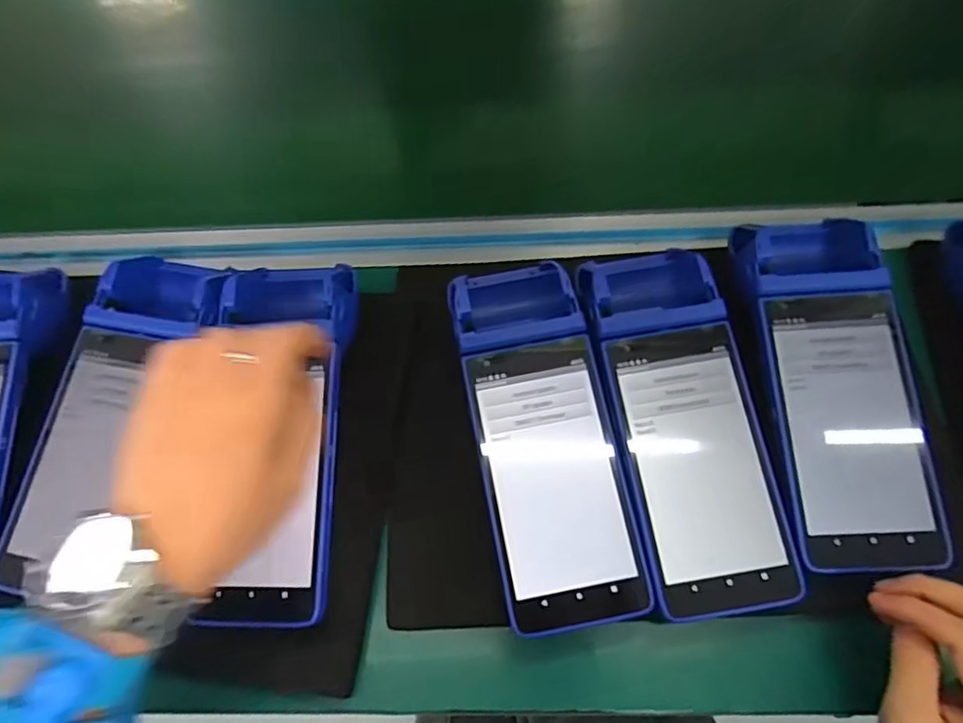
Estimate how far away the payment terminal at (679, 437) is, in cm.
35.4
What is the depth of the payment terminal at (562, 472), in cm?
34.9
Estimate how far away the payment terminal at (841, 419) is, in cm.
36.0
